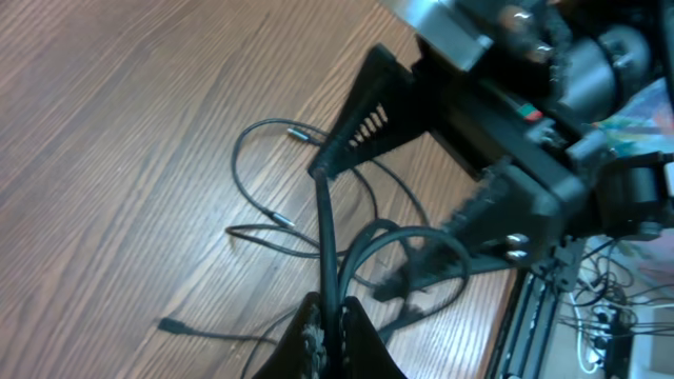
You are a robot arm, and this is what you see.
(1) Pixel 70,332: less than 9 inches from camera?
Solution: No.
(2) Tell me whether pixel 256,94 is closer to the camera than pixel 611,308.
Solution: Yes.
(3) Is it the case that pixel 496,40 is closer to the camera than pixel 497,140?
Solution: Yes.
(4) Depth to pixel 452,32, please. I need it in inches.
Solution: 4 inches.
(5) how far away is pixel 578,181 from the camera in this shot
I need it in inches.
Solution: 5 inches.
